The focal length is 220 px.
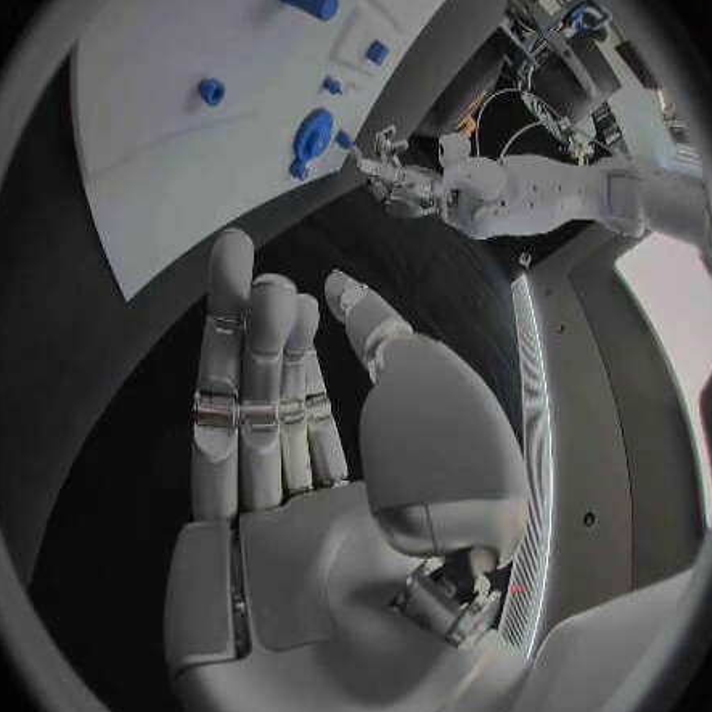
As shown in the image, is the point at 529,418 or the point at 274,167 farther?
the point at 529,418

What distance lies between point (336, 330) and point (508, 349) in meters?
1.424

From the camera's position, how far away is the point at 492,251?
2022 mm

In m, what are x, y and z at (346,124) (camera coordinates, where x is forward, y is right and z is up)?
(0.253, -0.012, 0.278)

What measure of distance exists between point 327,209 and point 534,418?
163.7 cm

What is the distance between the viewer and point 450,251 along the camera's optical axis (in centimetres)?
135.2

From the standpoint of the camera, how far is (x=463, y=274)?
1346mm

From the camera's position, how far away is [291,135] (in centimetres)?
18.6

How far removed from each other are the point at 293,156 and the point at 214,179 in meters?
0.116

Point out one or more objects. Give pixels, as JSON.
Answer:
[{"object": "board", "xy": [163, 167]}]

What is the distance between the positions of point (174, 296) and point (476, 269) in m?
1.842

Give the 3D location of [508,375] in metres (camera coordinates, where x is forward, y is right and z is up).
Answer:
(1.275, 1.055, -0.102)

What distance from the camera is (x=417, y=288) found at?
0.987 meters

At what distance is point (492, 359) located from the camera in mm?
1196

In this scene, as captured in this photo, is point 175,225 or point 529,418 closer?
point 175,225

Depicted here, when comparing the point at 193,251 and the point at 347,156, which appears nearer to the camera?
the point at 193,251

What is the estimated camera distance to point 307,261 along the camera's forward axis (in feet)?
2.351

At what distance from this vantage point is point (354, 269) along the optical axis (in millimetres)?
816
